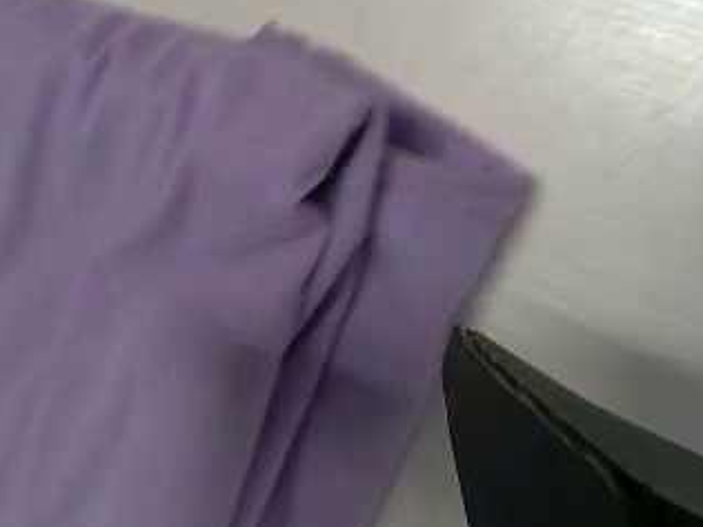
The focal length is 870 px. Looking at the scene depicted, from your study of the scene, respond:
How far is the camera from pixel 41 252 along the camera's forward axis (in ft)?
0.876

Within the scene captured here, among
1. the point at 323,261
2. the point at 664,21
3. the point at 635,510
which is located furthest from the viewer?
the point at 323,261

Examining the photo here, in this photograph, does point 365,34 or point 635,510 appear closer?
point 635,510

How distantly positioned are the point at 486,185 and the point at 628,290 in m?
0.040

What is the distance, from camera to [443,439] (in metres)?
0.233

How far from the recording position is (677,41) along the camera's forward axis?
199 millimetres

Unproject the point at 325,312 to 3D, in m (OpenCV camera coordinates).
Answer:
(-0.007, 0.013, 0.229)

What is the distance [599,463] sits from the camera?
9.2cm

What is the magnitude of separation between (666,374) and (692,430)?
0.013 metres

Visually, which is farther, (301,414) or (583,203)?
(301,414)

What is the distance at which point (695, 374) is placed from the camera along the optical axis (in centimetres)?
20.5

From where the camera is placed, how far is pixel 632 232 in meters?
0.208

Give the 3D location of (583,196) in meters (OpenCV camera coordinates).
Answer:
(0.054, -0.016, 0.211)

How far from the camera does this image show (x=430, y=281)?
8.72 inches

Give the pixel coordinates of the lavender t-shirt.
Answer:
(114, 372)

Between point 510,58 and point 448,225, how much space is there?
0.043 m

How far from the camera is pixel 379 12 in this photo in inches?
9.02

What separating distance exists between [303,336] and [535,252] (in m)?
0.063
